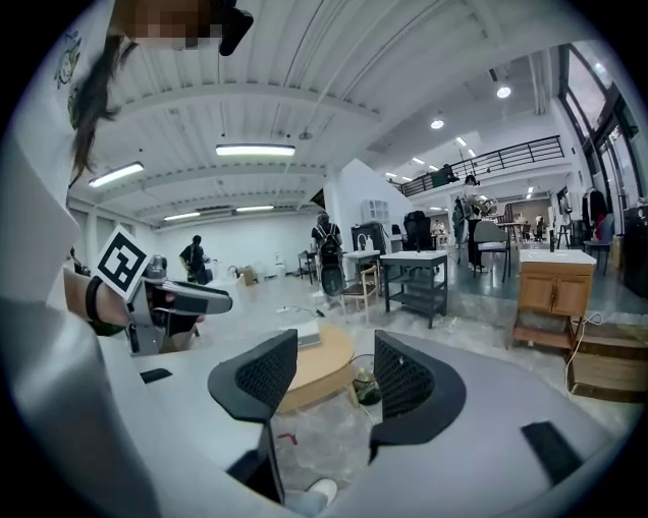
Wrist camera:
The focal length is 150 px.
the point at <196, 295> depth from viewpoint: 0.5 feet
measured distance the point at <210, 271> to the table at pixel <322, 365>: 17.9 feet
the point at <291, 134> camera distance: 6.9 feet
